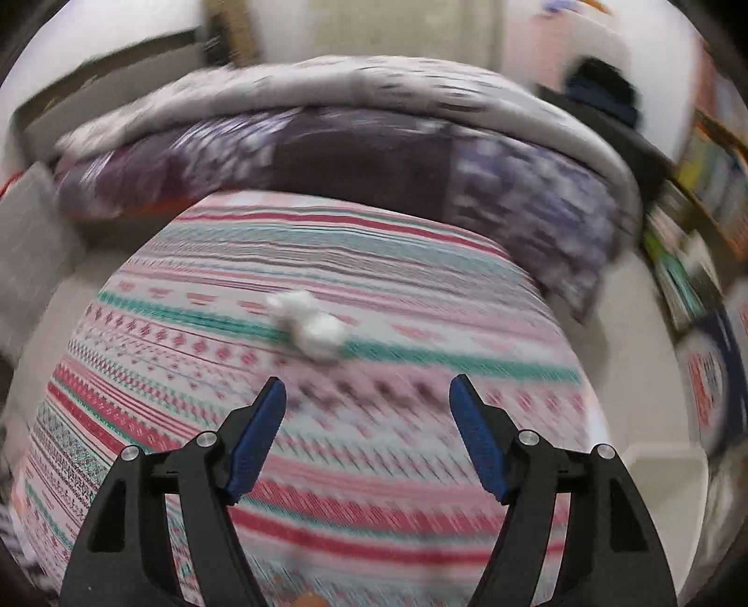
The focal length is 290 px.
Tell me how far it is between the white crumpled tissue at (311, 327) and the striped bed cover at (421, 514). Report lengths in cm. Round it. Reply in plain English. Straight-line distance, the white crumpled tissue at (311, 327) to the striped bed cover at (421, 514): 15 cm.
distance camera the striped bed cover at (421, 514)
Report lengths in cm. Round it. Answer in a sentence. Along the camera's viewing axis, the striped bed cover at (421, 514) is 16 cm out.
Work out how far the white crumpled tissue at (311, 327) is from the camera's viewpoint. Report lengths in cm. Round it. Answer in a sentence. The white crumpled tissue at (311, 327) lies at roughly 20 cm from the camera.
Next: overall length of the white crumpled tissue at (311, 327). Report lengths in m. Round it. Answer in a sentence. From one end to the other, the white crumpled tissue at (311, 327) is roughly 0.07 m.
